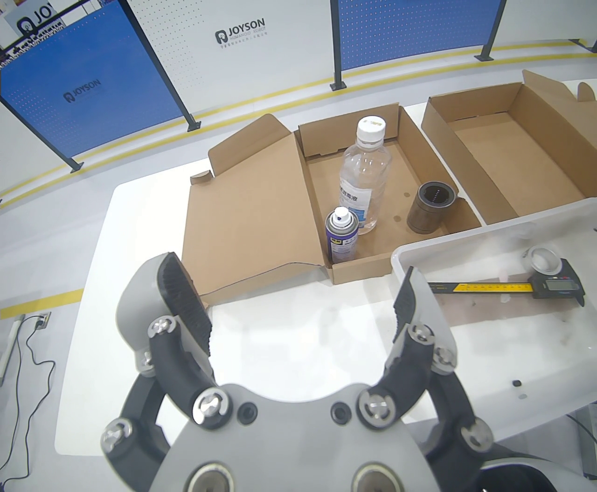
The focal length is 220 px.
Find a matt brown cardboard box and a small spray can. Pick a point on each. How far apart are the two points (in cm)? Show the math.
Matt brown cardboard box: pixel (253, 231), depth: about 38.3 cm
Small spray can: pixel (341, 222), depth: about 28.1 cm
Offset across the image: about 12.8 cm
Depth offset = 38.3 - 28.1 = 10.2 cm
Distance = sqrt(offset across the image^2 + depth offset^2) = sqrt(12.8^2 + 10.2^2) = 16.4 cm
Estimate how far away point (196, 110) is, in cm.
220.4
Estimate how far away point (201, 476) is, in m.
0.05
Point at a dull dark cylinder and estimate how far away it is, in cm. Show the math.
Pixel: (436, 197)
Opposite edges: (414, 231), (443, 183)
Apparent span = sqrt((443 - 414)^2 + (231 - 183)^2) = 56 px
Real span: about 8.1 cm
Depth = focal length * real span / apparent span = 220 * 8.1 / 56 = 31.8 cm
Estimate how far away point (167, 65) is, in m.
1.82
